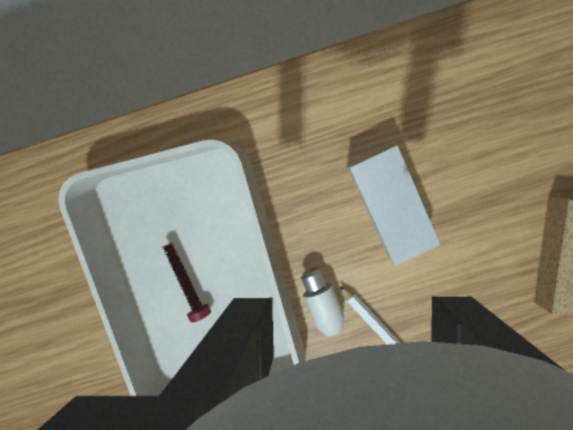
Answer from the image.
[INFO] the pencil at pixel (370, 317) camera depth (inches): 9.4
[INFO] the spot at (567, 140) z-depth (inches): 8.5
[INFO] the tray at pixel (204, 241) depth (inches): 9.7
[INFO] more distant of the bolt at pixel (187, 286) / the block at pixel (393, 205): bolt
